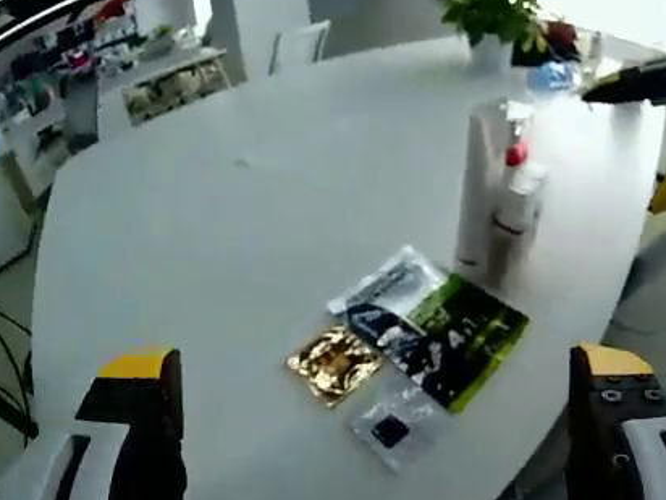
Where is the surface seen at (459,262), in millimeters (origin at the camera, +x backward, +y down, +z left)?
(-314, 14, -122)

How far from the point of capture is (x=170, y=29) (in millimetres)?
3706

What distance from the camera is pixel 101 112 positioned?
5.546 ft

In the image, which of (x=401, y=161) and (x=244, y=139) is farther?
(x=244, y=139)

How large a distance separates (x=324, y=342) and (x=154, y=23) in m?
6.033

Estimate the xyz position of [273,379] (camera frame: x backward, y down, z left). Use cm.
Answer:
(-28.3, 11.4, 5.3)

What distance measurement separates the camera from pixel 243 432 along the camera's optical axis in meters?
0.247

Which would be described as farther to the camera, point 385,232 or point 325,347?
point 385,232

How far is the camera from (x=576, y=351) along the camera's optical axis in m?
0.092

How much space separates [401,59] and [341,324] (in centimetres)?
110.1

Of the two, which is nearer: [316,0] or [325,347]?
[325,347]

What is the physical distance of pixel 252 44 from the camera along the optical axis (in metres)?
2.303

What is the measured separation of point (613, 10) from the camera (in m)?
1.118

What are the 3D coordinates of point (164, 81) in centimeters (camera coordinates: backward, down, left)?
(-338.4, -192.1, 208.5)

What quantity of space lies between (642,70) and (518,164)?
0.508ft

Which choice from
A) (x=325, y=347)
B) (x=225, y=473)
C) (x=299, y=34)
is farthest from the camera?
(x=299, y=34)

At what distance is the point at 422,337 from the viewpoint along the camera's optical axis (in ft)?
0.952

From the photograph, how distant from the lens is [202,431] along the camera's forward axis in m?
0.248

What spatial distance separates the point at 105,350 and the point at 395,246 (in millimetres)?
357

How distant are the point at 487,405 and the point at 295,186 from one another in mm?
393

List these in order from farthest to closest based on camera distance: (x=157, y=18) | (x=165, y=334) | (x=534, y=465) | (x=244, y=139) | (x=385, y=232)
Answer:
(x=157, y=18)
(x=244, y=139)
(x=385, y=232)
(x=165, y=334)
(x=534, y=465)

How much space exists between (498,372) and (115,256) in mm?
501

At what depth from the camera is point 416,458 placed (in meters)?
0.215
